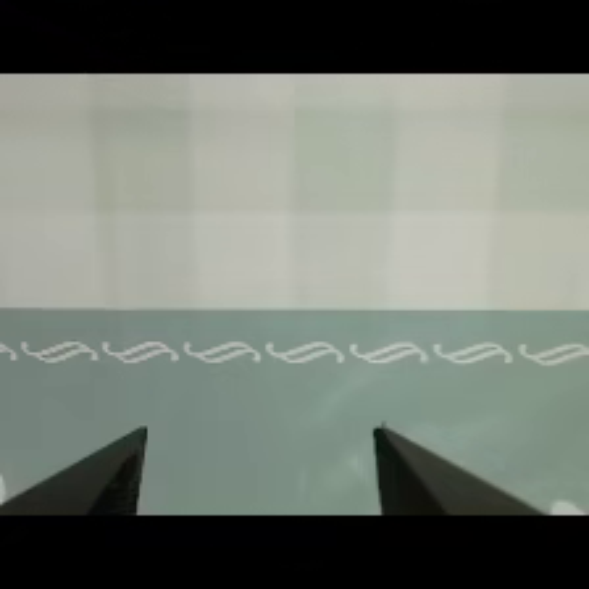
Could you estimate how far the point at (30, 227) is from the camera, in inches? About 10.1 inches.
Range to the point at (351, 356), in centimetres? About 27.1 centimetres.
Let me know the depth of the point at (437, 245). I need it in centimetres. About 25.6 centimetres.
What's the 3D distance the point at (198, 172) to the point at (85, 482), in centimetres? About 14.5 centimetres.
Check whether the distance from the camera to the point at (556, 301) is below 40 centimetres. Yes.
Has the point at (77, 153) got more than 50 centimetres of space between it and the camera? No.
